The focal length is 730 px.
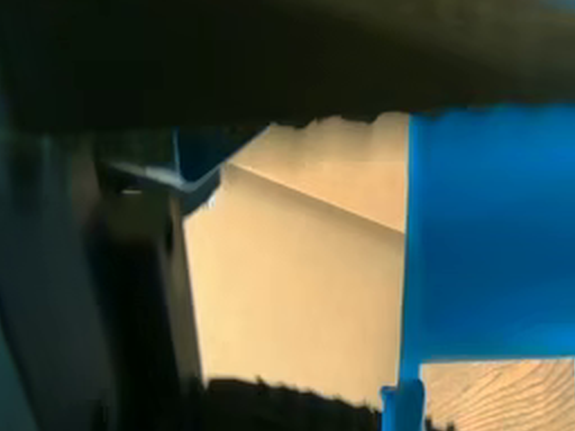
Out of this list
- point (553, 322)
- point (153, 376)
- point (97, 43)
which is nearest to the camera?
point (97, 43)

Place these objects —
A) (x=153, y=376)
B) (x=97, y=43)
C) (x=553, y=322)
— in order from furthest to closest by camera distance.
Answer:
(x=153, y=376), (x=553, y=322), (x=97, y=43)

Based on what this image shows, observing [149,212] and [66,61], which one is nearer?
[66,61]

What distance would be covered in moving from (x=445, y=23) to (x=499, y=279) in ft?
0.174

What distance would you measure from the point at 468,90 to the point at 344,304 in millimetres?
978

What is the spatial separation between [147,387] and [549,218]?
77 mm

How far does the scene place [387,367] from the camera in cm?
102.8

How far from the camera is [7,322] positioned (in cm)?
6.6

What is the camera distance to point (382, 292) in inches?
41.69

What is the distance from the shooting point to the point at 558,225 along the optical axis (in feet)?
0.345

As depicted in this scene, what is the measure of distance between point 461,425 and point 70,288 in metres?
0.626

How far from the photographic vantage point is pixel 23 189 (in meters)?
0.069

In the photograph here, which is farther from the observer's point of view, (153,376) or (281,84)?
(153,376)

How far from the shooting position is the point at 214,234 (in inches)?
39.05

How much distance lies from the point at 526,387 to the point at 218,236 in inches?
21.17

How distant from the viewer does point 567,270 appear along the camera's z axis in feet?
0.345

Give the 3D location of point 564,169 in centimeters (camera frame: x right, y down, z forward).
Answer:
(4.1, -0.7, 10.4)

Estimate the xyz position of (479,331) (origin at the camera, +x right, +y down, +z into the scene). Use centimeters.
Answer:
(2.9, 1.7, 10.5)

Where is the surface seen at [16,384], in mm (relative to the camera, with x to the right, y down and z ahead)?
(-24, 15, 69)

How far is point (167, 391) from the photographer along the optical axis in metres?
0.136

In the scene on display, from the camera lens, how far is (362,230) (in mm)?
1066

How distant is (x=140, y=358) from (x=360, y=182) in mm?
786

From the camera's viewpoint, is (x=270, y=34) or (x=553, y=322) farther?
(x=553, y=322)
